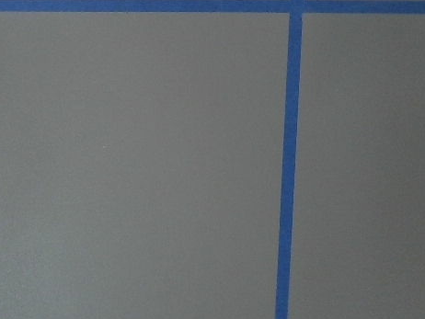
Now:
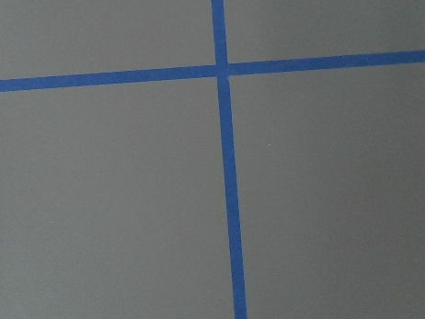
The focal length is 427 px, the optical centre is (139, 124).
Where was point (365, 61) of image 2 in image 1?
out of view
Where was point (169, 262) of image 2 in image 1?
[218, 197]
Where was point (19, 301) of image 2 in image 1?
[68, 220]
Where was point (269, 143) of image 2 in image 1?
[336, 88]
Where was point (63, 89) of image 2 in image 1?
[128, 14]
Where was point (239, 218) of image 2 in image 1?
[295, 161]
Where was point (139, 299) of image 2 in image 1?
[184, 230]
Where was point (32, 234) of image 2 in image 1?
[85, 157]
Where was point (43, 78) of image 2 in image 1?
[108, 1]
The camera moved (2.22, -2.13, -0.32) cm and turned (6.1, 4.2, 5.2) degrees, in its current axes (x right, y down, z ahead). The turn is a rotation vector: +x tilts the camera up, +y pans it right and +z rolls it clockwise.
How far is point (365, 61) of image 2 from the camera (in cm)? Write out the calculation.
Same point in image 1: out of view, so can't triangulate
Estimated depth: about 35.3 cm
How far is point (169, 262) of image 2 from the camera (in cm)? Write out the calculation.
Same point in image 1: (218, 197)
Lens distortion: small
Without the rotation = (218, 197) rotated by (-6.1, -4.2, -5.2) degrees = (196, 237)
Disparity in x = 196 - 169 = 27 px
Pixels from centre = 196 - 139 = 57 px
Depth = (focal length * move right - pixels from centre * move ahead) / disparity = (427 * 2.22 - 57 * (-0.32)) / 27 = (947.94 - (-18.24)) / 27 = 966.18 / 27 = 35.8 cm
